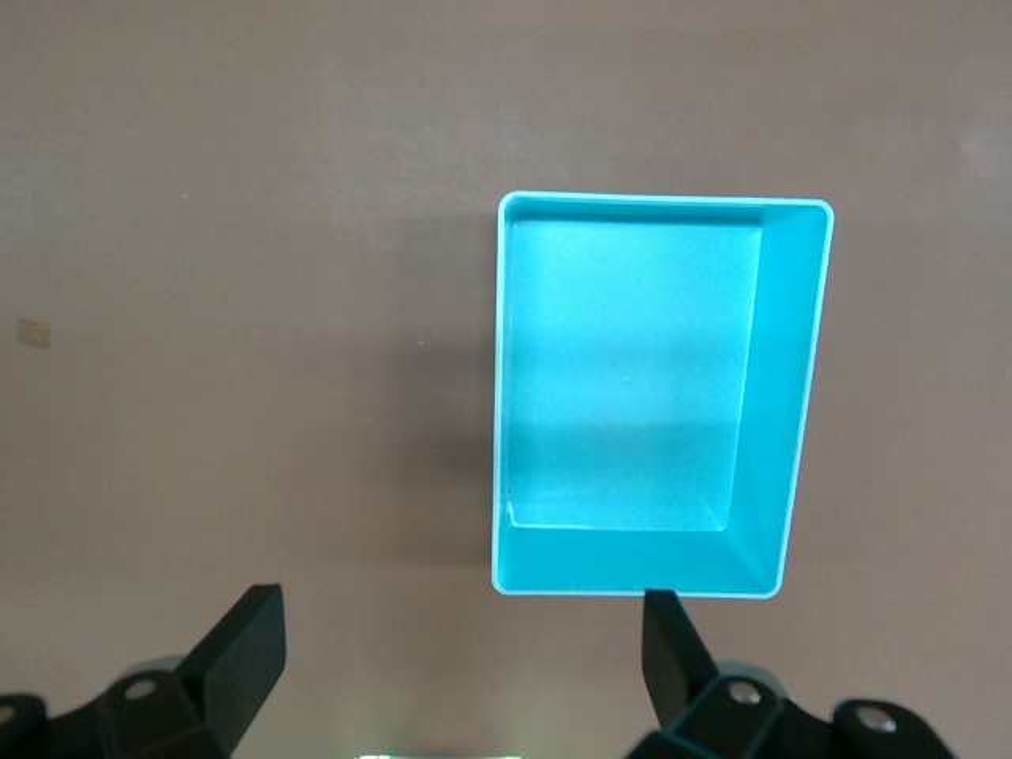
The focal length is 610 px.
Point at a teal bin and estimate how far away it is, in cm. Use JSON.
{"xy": [791, 397], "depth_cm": 48.0}
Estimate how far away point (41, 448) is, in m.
0.58
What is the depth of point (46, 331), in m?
0.55
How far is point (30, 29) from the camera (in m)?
0.49
